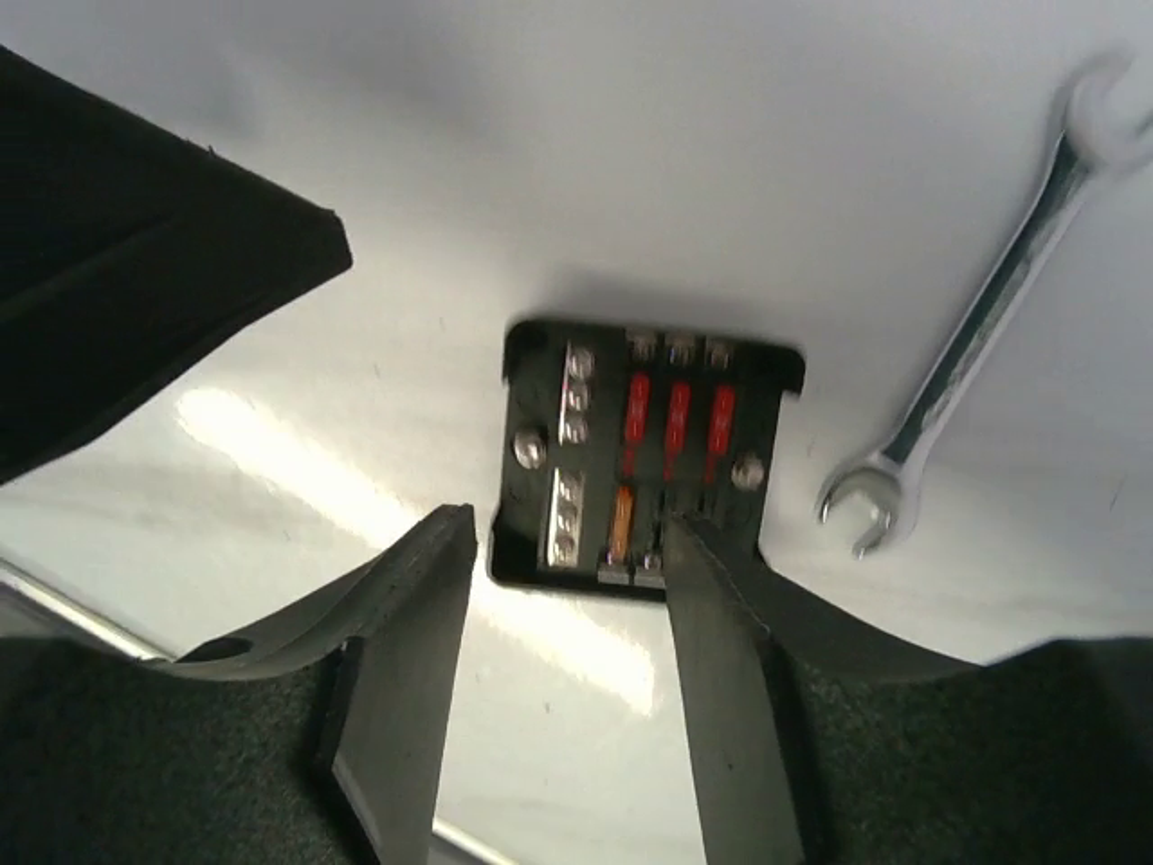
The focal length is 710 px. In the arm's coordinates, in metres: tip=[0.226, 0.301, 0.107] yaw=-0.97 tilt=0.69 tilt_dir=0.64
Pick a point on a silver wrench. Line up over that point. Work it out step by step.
Silver wrench: at (1090, 152)
Spot straight below the gripper: (571, 454)
Offset right in the image ≈ 0.160 m
Offset up in the image ≈ 0.092 m
Image right, in the arm's axes = (cos(yaw), sin(yaw)) = (cos(-0.97), sin(-0.97)) = (0.565, -0.825)
Image up, in the arm's axes = (-sin(yaw), cos(yaw)) = (0.825, 0.565)
Move = offset right × image right + offset up × image up = 0.160 × (0.565, -0.825) + 0.092 × (0.825, 0.565) = (0.166, -0.080) m
New position = tip + move = (0.226, 0.301) + (0.166, -0.080) = (0.392, 0.221) m
Distance to move = √(0.166² + (-0.080)²) = 0.184 m
Lined up to begin with (within 0.02 m)? 0.184 ≥ 0.02, so no
